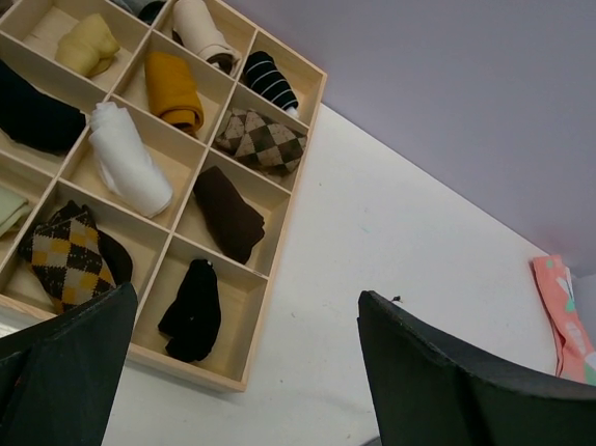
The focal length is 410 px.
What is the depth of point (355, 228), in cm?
56.9
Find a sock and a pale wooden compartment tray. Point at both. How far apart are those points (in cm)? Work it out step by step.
Sock: at (36, 119), depth ≈ 36.9 cm
Pale wooden compartment tray: at (163, 244), depth ≈ 38.6 cm
Offset across the image ≈ 16.0 cm
Depth offset = 38.6 - 36.9 = 1.7 cm
Distance = sqrt(offset across the image^2 + depth offset^2) = sqrt(16.0^2 + 1.7^2) = 16.1 cm
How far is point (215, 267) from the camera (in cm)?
41.7
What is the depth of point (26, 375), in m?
0.081
